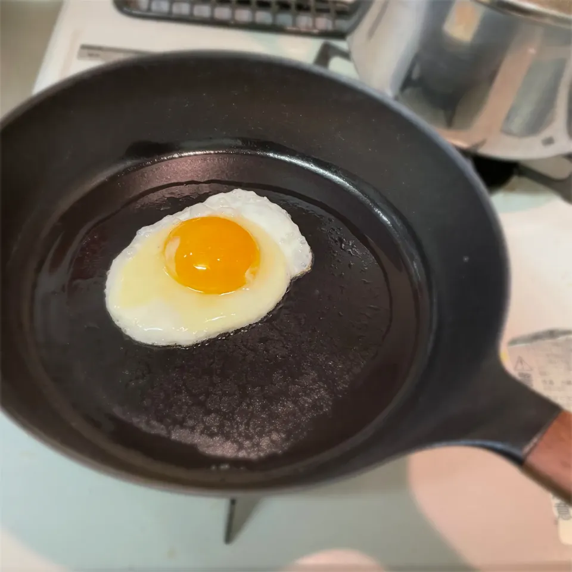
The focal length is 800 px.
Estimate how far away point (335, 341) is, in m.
0.37
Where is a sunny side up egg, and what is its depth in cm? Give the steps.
Pixel: (205, 269)
Edge pixels: (109, 312), (298, 230)
Size in pixels = √((298 - 109)² + (312 - 230)²) = 206 px
True size ≈ 9.8 cm
Distance = focal length · true size / size in pixels = 800 · 9.8 / 206 = 38.1 cm
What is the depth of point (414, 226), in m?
0.41
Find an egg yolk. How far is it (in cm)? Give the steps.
Pixel: (211, 254)
Edge pixels: (165, 248), (259, 260)
Size in pixels = √((259 - 165)² + (260 - 248)²) = 95 px
True size ≈ 4.5 cm
Distance = focal length · true size / size in pixels = 800 · 4.5 / 95 = 37.9 cm
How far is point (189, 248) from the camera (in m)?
0.38
